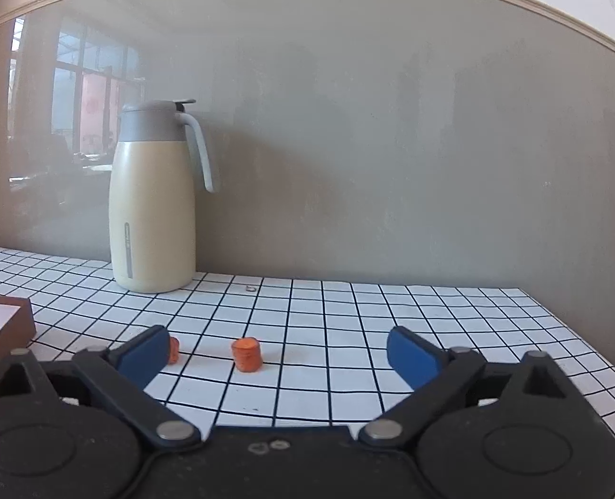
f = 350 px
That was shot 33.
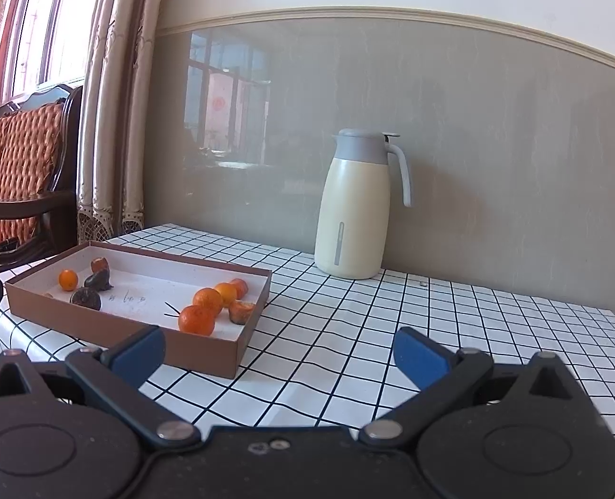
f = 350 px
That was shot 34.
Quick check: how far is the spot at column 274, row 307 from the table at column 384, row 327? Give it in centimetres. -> 16.3 cm
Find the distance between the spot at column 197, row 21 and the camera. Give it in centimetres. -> 78.1 cm
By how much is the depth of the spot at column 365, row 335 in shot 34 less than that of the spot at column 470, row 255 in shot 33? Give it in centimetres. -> 12.5 cm
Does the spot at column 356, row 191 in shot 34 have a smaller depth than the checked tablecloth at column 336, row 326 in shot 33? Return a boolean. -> False
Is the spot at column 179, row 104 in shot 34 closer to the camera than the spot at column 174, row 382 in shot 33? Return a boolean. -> False
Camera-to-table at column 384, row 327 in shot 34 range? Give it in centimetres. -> 49.0 cm
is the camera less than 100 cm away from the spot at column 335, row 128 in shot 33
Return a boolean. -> True
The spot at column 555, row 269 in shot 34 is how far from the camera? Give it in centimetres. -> 63.7 cm
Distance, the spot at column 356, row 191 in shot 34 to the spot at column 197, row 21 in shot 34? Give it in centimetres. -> 66.0 cm
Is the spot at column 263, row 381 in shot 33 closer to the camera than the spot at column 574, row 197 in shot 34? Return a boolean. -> True
